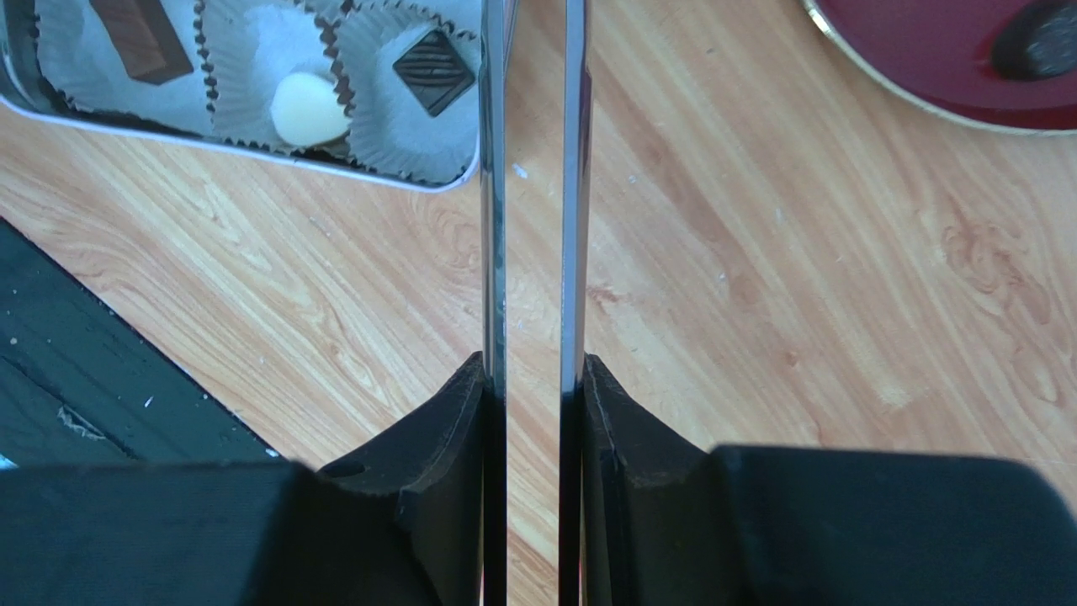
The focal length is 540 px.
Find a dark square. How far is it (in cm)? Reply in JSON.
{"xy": [434, 57], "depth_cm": 22.3}
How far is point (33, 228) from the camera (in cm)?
26.9
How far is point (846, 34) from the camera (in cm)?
23.4
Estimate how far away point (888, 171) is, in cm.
25.8
